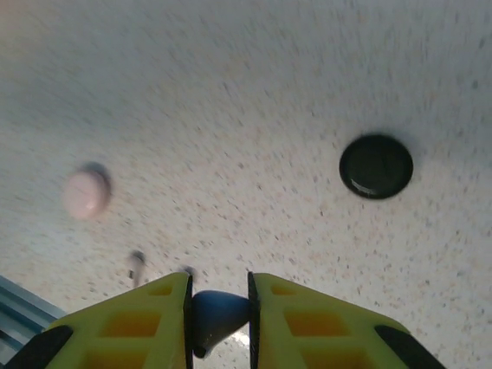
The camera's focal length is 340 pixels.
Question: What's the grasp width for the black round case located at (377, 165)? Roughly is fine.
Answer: 5 cm

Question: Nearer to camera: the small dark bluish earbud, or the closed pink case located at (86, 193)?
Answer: The small dark bluish earbud

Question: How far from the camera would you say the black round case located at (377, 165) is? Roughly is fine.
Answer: 24 cm

